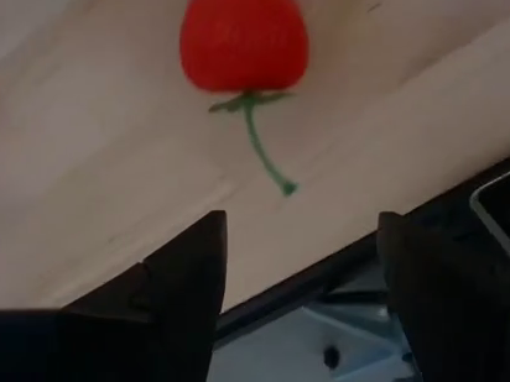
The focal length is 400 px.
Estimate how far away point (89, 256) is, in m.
0.18
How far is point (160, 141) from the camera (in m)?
0.16
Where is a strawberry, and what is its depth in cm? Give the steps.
Pixel: (242, 41)
Edge pixels: (182, 70), (297, 81)
Size in the image = √((297 − 182)² + (81 − 70)²) = 116 px
Actual size ≈ 3.5 cm
Depth = focal length × actual size ÷ size in the image = 400 × 3.5 ÷ 116 = 12.1 cm
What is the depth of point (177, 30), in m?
0.14
